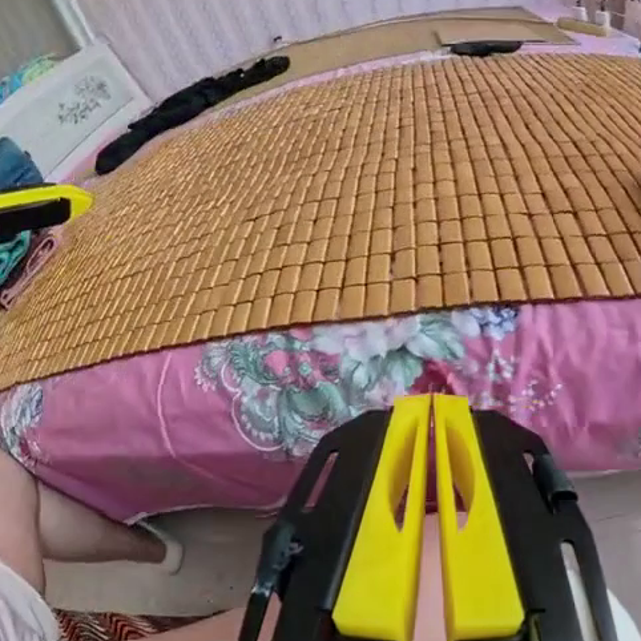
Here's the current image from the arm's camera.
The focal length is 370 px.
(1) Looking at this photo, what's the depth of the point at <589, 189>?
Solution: about 14 inches
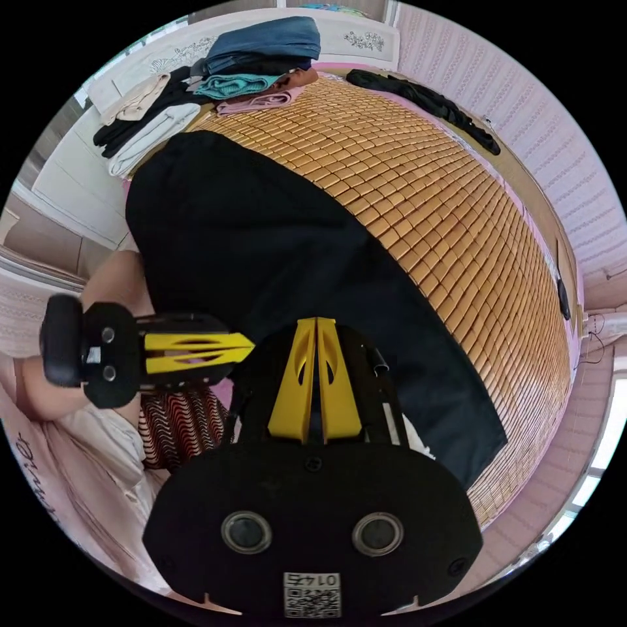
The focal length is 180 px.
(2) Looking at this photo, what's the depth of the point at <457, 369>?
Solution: about 9 inches
